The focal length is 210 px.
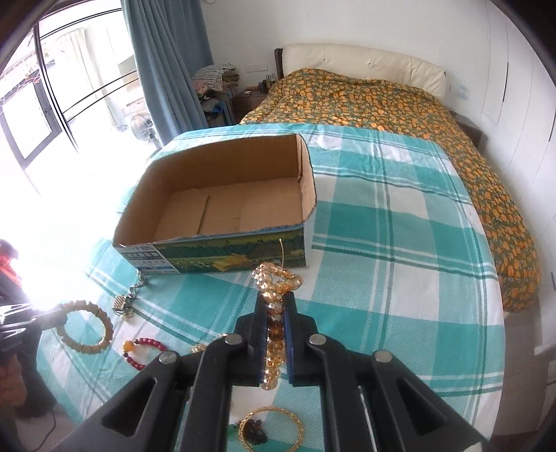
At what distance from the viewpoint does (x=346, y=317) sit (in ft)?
0.756

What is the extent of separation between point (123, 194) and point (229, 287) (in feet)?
1.495

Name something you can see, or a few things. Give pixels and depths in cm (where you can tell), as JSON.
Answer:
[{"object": "amber bead bracelet", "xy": [276, 282]}, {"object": "bed", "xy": [400, 104], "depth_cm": 128.5}]

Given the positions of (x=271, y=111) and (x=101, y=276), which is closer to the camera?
(x=101, y=276)

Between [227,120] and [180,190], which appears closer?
[180,190]

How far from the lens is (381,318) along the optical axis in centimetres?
22.1

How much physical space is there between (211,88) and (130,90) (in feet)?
3.709

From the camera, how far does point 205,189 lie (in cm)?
38.9

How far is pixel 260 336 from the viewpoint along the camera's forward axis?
3.02 inches

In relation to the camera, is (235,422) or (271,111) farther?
(271,111)

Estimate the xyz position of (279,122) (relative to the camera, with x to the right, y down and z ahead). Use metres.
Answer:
(0.037, -0.773, 1.251)

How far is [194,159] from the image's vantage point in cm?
34.0

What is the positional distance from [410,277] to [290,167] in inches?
10.43

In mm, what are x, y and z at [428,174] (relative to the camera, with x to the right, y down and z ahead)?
(339, -145, 361)

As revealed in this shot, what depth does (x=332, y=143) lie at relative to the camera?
465mm

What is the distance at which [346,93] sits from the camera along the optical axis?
1399 mm

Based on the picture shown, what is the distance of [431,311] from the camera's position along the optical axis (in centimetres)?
20.8

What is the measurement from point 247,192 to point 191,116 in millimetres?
1696
